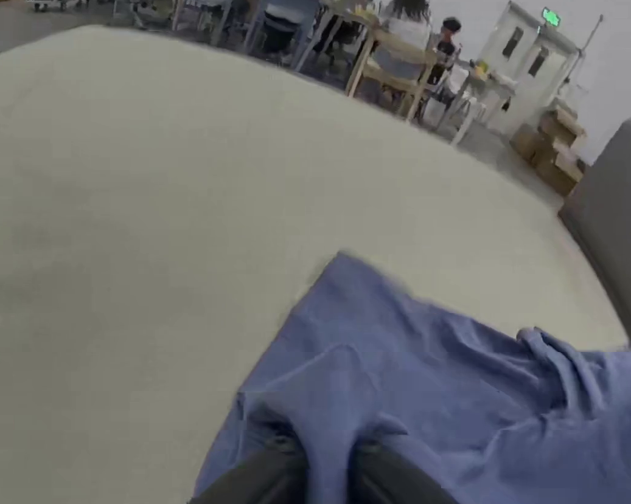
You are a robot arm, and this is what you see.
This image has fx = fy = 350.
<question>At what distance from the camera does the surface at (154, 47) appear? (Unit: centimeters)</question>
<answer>It's roughly 93.8 cm from the lens.</answer>
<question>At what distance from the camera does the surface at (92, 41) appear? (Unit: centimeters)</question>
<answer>Somewhere near 85.6 cm.</answer>
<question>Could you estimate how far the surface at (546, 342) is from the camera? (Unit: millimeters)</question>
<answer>443 mm from the camera.</answer>
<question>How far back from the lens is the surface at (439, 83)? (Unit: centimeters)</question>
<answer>384.1 cm from the camera.</answer>
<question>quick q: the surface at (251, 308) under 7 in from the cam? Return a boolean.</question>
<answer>False</answer>
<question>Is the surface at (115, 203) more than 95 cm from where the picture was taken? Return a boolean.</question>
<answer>False</answer>
